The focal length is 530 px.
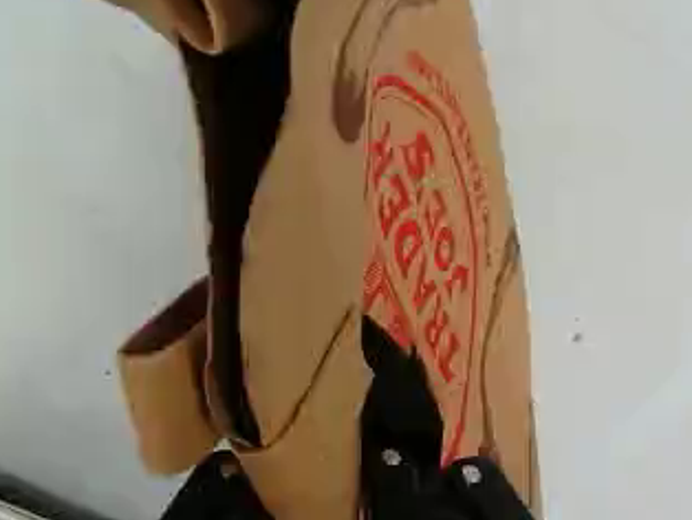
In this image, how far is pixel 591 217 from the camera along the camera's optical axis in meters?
0.431

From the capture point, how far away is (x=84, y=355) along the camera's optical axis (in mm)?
481

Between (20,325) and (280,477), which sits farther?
(20,325)

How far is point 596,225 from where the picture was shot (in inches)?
17.08

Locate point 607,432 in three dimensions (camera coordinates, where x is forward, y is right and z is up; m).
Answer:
(0.515, 0.254, -0.169)

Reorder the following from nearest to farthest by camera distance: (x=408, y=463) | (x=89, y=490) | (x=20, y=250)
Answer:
(x=408, y=463)
(x=20, y=250)
(x=89, y=490)

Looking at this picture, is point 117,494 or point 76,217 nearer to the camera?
point 76,217

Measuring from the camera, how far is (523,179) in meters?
0.420

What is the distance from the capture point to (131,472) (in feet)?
1.757

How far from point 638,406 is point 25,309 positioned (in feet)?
1.870

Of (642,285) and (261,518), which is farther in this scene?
(642,285)

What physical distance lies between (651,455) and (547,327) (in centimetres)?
19.2

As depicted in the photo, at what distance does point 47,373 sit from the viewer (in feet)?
1.602

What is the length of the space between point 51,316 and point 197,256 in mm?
145

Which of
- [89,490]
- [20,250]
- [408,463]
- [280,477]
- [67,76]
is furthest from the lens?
[89,490]

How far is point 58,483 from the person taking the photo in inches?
21.31

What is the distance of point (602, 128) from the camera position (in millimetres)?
404

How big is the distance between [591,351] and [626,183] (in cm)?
15.6

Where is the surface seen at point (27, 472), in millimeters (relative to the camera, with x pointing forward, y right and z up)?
(535, -323, -216)

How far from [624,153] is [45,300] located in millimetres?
499

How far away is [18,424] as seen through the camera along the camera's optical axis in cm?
51.1

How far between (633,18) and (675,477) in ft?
1.465

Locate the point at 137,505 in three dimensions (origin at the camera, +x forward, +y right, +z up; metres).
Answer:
(0.551, -0.217, -0.256)
